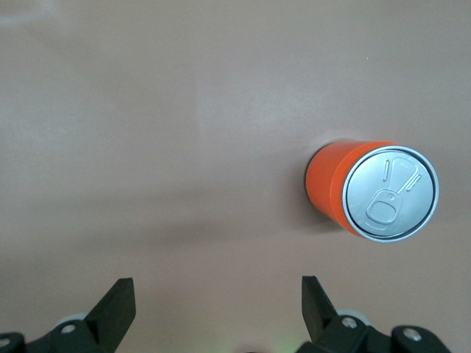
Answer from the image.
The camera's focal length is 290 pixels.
The camera sees the grey pull-tab lid at a depth of 46.8 centimetres.
In gripper coordinates, the vertical delta from the gripper's pointing axis to the can is 0.9 centimetres up.
Only counting the approach direction, the can is forward of the fingertip plane by 30.4 centimetres.
Measured left/right from the fingertips, the grey pull-tab lid sits 26.9 centimetres to the right.
To be in line with the can, the fingertips should slide 24.2 centimetres to the right.
In the wrist camera frame, the gripper points at the grey pull-tab lid by going up.
